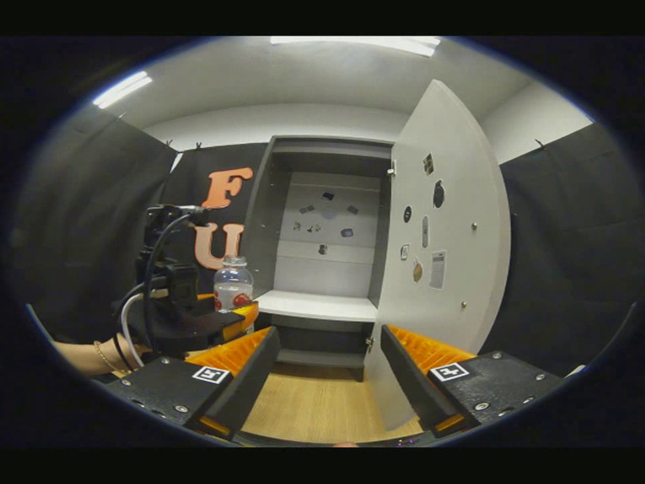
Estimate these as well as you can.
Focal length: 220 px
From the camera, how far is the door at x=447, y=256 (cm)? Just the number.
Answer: 22.7
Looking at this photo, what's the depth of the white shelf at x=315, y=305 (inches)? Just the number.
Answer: 25.4
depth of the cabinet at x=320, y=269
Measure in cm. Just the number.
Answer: 81.2
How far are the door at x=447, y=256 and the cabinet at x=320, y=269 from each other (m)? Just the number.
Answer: 0.614
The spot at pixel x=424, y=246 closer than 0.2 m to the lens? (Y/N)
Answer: N
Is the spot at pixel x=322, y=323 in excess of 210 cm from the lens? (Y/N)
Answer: N
